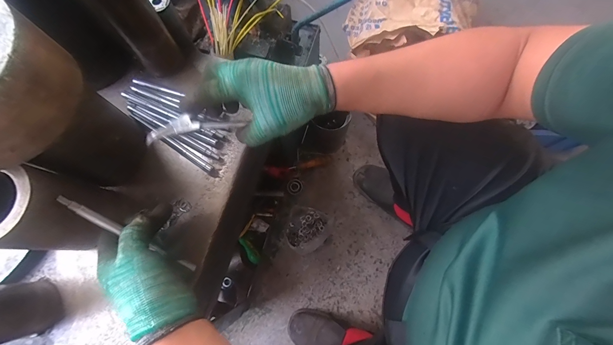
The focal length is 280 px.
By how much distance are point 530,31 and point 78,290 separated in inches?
25.37

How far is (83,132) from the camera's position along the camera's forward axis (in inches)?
12.30

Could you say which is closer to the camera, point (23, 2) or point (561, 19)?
point (23, 2)

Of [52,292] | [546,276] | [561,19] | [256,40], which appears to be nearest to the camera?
[546,276]

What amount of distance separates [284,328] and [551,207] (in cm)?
69.0

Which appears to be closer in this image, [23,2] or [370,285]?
[23,2]

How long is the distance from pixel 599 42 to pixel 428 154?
23.7cm

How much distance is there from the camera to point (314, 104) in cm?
30.7

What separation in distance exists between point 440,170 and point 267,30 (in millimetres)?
442

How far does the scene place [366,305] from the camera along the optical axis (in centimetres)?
75.7

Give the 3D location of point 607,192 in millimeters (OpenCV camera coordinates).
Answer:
(218, 15, 202)

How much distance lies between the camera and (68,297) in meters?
0.37

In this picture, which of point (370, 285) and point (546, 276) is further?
point (370, 285)

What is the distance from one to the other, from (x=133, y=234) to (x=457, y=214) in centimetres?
43.8

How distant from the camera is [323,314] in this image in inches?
29.26

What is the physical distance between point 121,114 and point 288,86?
264 millimetres

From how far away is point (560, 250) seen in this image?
0.21 m

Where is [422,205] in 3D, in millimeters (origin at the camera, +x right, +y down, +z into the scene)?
(202, 58, 484)

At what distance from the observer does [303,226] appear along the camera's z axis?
31.11 inches

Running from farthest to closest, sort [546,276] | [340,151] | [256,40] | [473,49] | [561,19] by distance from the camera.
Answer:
[561,19] → [340,151] → [256,40] → [473,49] → [546,276]

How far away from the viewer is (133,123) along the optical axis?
415 mm

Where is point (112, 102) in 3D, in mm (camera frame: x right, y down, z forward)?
(-315, -114, 451)

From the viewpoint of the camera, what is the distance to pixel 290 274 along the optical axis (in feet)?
2.59
